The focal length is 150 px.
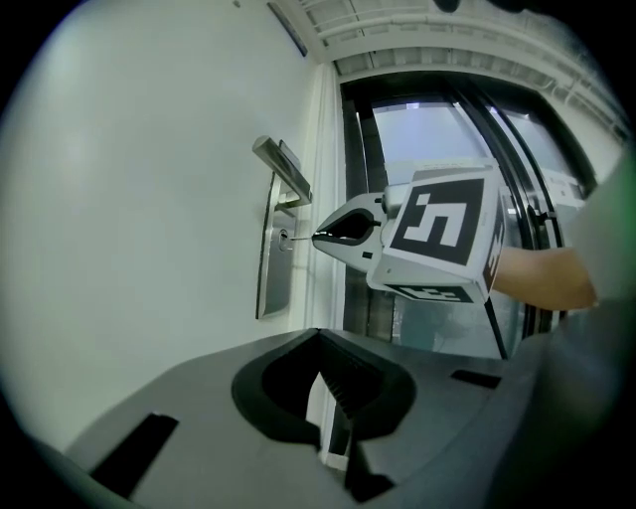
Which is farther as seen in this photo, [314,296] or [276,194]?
[314,296]

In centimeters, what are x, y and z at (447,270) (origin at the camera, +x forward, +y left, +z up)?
(6.1, -6.5, -0.8)

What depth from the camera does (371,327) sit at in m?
0.594

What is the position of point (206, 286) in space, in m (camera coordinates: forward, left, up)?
(0.141, 0.123, -0.036)

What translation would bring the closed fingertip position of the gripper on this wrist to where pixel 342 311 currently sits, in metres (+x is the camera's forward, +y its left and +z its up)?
(0.383, -0.076, -0.143)

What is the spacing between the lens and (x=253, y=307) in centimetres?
20.3

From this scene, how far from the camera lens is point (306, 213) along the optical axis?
0.306m

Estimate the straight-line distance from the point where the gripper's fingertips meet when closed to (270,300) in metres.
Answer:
0.142

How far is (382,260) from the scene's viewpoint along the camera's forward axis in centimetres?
10.1

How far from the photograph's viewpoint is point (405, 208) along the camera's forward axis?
0.096 meters

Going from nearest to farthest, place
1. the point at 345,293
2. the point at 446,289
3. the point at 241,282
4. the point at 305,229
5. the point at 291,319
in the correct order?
1. the point at 446,289
2. the point at 241,282
3. the point at 291,319
4. the point at 305,229
5. the point at 345,293

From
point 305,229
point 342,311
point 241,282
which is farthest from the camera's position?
point 342,311

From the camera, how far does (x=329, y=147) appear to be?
0.390 m

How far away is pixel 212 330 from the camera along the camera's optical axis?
141mm

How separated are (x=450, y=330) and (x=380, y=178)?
77.9 centimetres

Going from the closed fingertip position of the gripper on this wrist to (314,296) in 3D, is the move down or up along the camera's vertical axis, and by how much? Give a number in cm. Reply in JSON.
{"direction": "down", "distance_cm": 3.3}

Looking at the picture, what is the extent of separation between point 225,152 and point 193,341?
229mm

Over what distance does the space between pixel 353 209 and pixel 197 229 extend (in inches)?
7.11

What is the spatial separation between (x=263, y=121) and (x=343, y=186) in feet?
1.401

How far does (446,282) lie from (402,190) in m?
0.084

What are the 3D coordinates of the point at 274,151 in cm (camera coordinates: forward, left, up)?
(14.4, 4.8, 11.4)

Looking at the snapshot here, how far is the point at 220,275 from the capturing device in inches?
6.24

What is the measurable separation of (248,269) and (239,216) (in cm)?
7.5

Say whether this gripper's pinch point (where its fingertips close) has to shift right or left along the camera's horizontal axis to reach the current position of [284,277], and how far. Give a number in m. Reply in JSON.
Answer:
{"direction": "left", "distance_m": 0.066}

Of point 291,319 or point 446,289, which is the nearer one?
point 446,289

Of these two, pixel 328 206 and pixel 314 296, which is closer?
pixel 314 296

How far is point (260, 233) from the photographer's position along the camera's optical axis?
222mm
